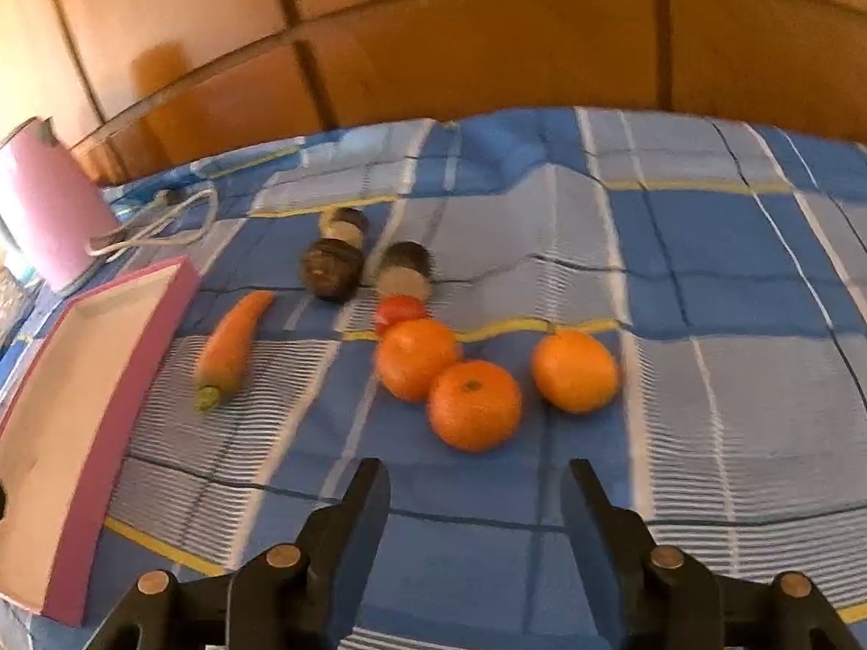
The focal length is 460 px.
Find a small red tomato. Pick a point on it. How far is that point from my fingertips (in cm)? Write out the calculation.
Where the fingertips would meet: at (477, 472), depth ≈ 12.9 cm
Small red tomato: at (399, 308), depth ≈ 24.6 cm
Ahead = object depth − fingertip depth = 24.6 − 12.9 = 11.7 cm
Right of the fingertips ≈ -4.2 cm
Down from the fingertips ≈ -5.8 cm
Total distance = √(ahead² + right² + down²) = √(11.7² + (-4.2)² + (-5.8)²) = 13.7 cm
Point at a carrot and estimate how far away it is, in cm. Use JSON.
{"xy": [223, 364], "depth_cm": 24.0}
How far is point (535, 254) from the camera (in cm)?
26.7
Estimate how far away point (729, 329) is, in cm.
22.1
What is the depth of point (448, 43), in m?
0.40
